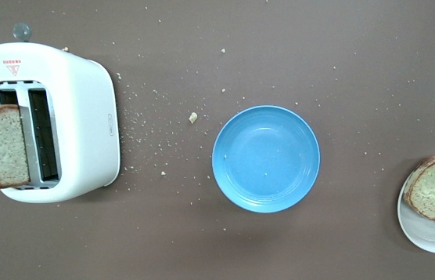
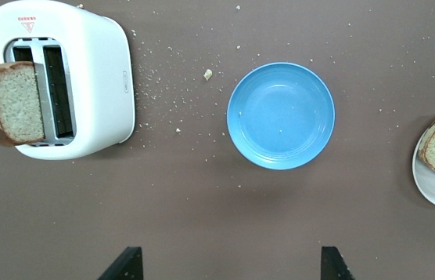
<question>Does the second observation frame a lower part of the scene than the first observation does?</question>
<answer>Yes</answer>
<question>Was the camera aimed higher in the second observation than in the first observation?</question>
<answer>No</answer>
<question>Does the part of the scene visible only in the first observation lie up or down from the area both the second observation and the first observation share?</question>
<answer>Up</answer>
